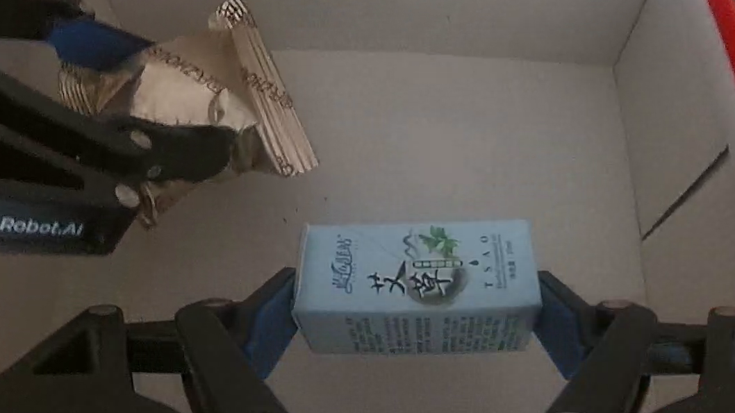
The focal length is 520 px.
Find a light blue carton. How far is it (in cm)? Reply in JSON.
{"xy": [393, 287], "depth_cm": 12.7}
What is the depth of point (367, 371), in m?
0.185
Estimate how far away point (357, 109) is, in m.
0.245
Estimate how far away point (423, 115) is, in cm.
24.4
